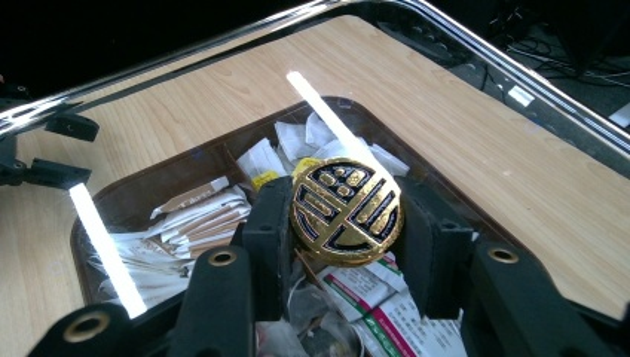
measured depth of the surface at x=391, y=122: 38.3 cm
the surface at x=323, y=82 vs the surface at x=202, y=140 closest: the surface at x=202, y=140
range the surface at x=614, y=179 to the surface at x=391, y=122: 23.6 cm
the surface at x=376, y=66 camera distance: 45.4 cm
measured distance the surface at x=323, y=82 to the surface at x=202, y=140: 17.4 cm
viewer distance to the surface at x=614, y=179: 33.4 cm
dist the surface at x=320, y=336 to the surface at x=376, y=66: 37.6 cm
